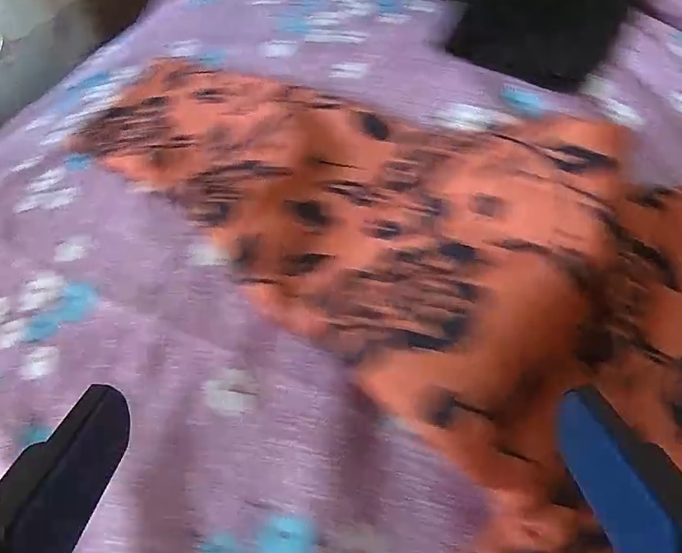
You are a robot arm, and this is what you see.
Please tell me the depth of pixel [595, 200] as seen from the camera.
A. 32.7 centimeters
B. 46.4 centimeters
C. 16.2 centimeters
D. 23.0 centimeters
C.
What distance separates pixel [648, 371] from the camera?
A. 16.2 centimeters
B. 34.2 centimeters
A.
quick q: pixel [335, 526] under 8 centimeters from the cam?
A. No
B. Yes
A.
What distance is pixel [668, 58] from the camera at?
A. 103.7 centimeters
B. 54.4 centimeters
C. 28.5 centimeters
C.
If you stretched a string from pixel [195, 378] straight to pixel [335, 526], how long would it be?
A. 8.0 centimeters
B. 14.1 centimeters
A.
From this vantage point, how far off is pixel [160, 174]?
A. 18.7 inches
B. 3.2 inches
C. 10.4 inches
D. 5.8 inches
C.
